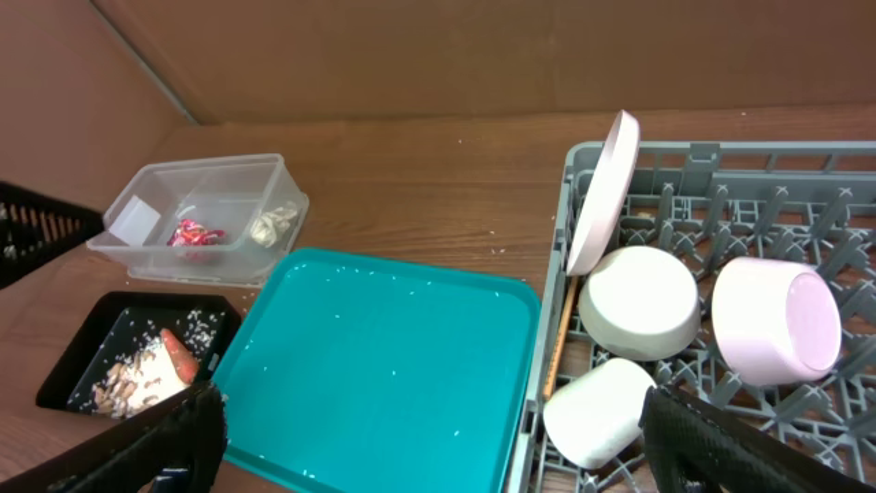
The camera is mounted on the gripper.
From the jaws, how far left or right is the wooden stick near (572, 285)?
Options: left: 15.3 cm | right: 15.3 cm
right: 15.3 cm
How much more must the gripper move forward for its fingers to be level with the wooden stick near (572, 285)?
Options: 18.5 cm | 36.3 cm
36.3 cm
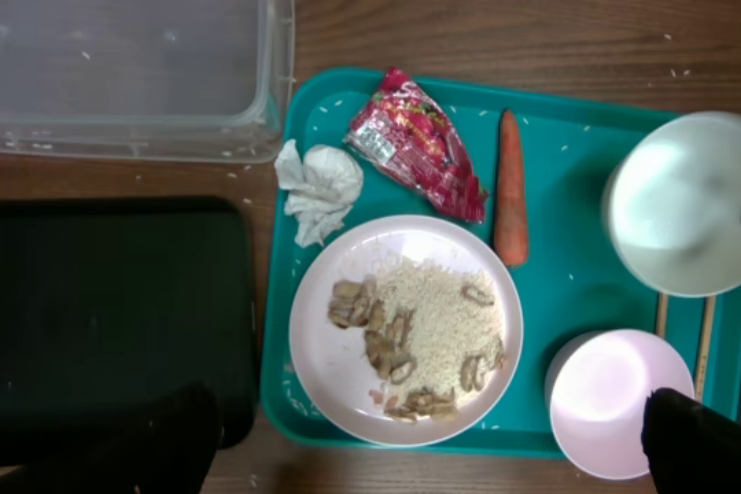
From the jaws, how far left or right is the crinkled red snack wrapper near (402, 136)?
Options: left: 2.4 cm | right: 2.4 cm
left: 2.4 cm
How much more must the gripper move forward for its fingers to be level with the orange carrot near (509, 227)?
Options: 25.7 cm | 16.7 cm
25.7 cm
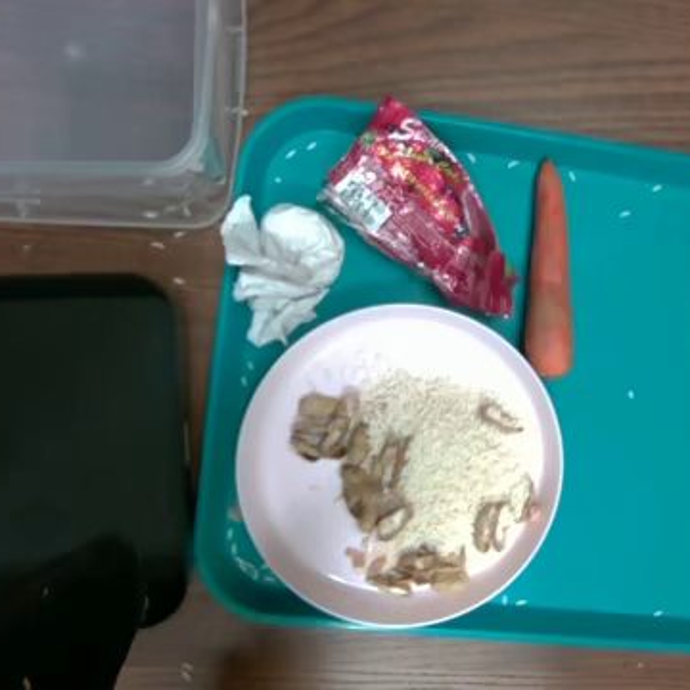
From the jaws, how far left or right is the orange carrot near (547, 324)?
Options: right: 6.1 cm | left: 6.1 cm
right: 6.1 cm
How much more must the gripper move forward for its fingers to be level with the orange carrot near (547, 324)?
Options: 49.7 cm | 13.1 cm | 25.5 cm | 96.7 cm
25.5 cm
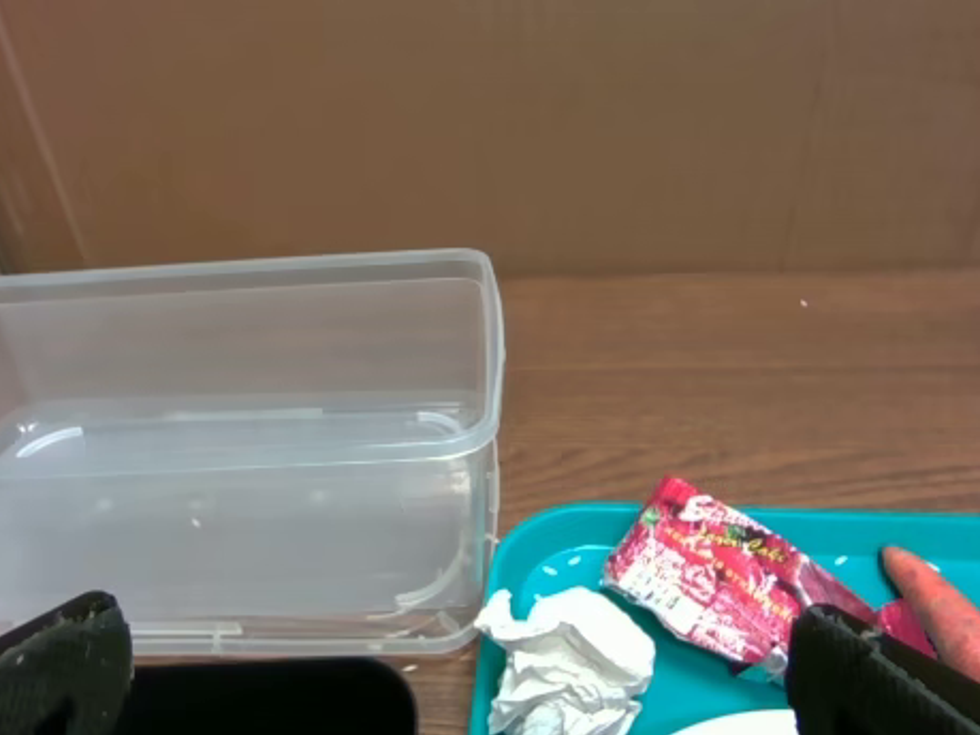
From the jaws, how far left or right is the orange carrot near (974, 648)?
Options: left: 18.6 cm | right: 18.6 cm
right: 18.6 cm
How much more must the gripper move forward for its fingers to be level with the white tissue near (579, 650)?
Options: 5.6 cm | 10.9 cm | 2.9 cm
10.9 cm
